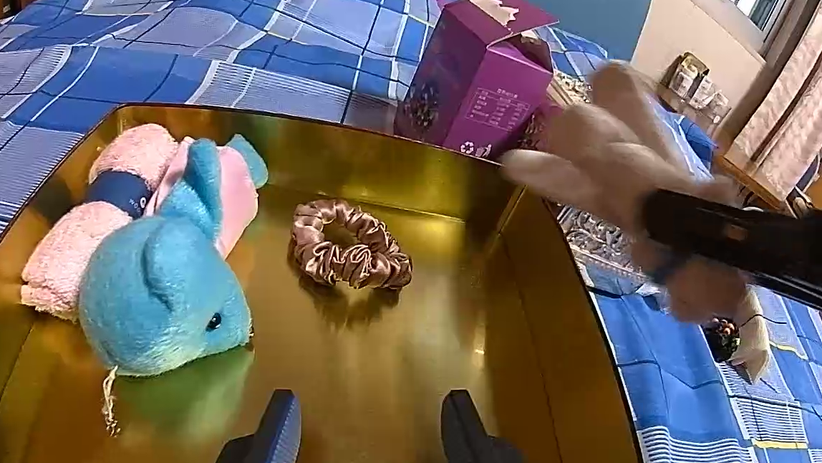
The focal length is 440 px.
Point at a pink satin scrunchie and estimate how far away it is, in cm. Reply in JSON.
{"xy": [351, 246], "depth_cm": 24.2}
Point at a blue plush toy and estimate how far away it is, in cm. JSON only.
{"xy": [165, 286], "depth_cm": 13.6}
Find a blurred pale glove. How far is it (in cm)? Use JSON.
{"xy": [616, 150], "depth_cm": 14.7}
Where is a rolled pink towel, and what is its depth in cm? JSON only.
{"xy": [94, 214], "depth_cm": 17.6}
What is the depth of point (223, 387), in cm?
18.4
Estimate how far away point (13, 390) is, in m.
0.148
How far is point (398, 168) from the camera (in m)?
0.276
